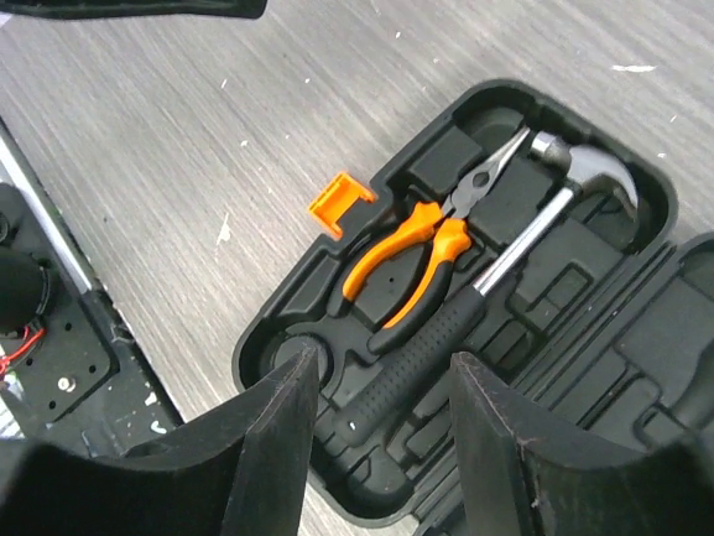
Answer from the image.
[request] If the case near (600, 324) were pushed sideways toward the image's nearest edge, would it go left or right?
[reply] Right
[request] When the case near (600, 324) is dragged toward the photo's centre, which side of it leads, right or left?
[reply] Left
